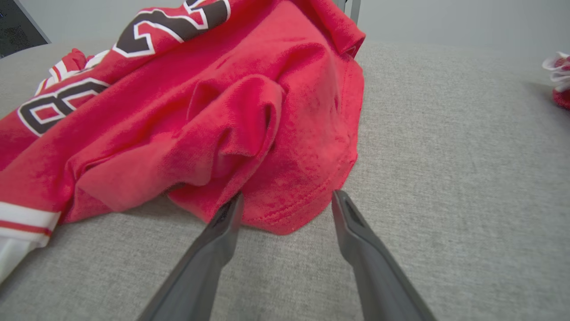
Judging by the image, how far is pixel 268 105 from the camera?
83mm

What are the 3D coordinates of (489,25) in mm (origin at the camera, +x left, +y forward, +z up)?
(-423, 426, 315)

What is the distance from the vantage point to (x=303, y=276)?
0.104m

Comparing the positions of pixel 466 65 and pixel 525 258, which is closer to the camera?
pixel 525 258

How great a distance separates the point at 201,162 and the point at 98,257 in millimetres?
97

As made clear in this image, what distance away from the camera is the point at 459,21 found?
438 millimetres

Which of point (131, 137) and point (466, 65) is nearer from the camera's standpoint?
point (131, 137)

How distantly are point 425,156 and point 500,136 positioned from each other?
61 millimetres

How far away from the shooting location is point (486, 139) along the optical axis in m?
0.145

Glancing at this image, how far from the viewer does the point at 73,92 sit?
0.424 ft

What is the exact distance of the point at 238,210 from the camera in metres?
0.096

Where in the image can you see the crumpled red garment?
(213, 102)

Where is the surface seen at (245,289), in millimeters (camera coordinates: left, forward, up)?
(19, 104, -53)

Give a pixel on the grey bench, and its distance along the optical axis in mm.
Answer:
[445, 178], 128 mm

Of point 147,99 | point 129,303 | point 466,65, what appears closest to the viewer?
point 129,303

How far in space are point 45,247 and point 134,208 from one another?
62 mm

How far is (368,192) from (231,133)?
0.085 meters

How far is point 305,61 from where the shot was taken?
3.83 inches

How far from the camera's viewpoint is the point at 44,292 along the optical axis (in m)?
0.116
